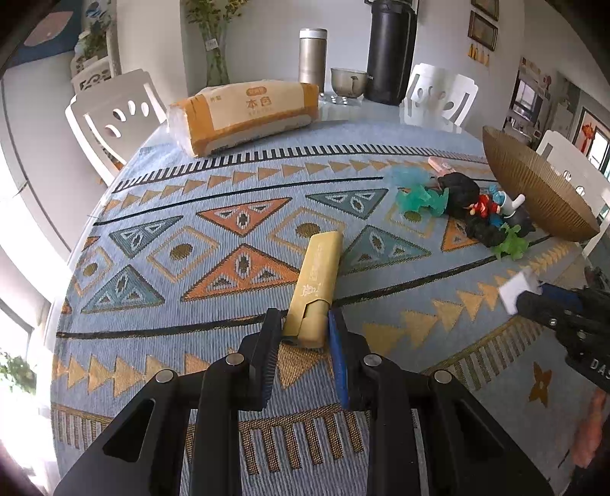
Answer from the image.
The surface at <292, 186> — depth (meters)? Approximately 0.216 m.
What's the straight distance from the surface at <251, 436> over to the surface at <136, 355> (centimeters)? They're about 8.3 cm apart.
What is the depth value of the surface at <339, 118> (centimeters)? It's roughly 36.9 cm from the lens.
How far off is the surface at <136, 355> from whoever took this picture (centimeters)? That's 10.7 cm.
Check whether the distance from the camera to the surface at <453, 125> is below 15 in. no
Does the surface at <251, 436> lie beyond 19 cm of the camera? no
